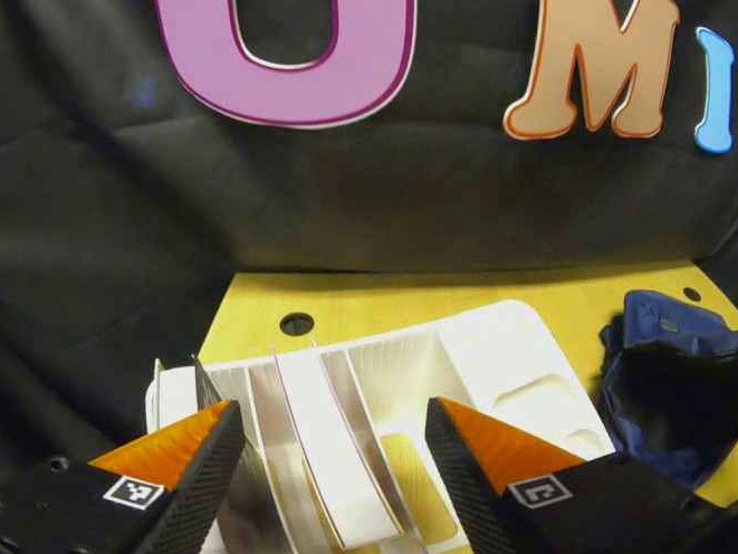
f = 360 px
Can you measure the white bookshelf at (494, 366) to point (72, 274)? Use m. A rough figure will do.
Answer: Around 0.55 m.
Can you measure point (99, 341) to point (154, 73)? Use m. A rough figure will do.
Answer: Around 0.44 m.
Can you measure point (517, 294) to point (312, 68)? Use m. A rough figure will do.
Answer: Around 0.50 m.
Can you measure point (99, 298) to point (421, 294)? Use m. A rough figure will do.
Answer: Around 0.50 m.
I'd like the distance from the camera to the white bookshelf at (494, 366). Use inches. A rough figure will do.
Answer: Maybe 11 in.
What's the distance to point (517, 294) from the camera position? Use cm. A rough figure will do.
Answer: Around 58 cm.
